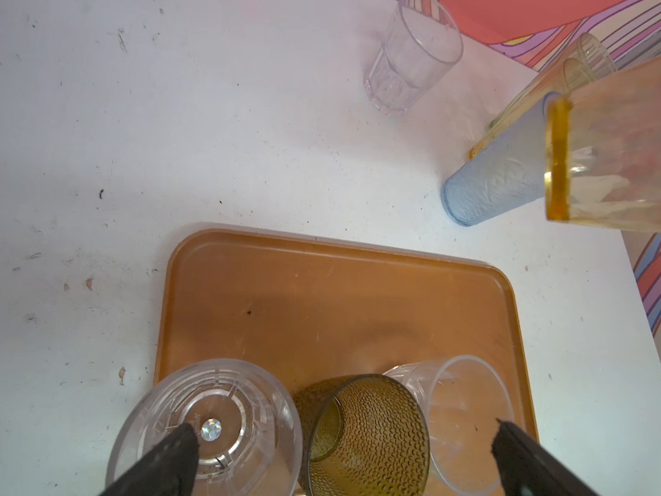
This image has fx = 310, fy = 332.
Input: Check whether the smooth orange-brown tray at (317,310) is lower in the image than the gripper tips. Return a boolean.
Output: false
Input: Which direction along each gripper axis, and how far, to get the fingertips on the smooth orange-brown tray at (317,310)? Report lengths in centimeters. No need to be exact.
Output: 2 left, 7 down and 17 forward
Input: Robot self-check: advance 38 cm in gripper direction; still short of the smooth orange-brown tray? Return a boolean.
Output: false
